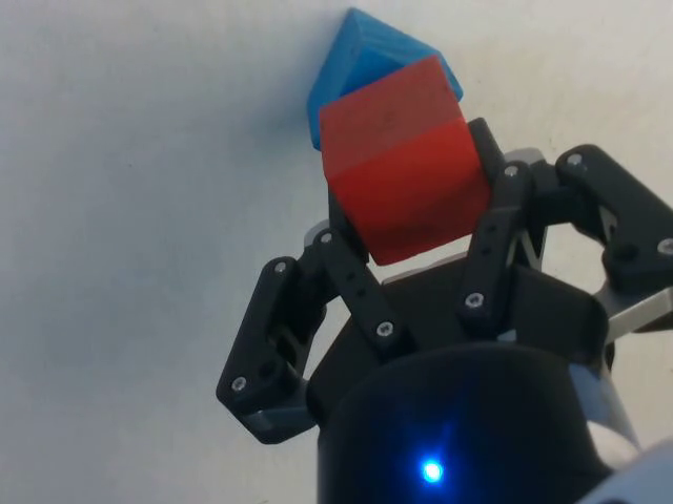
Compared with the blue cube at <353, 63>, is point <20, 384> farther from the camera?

Yep

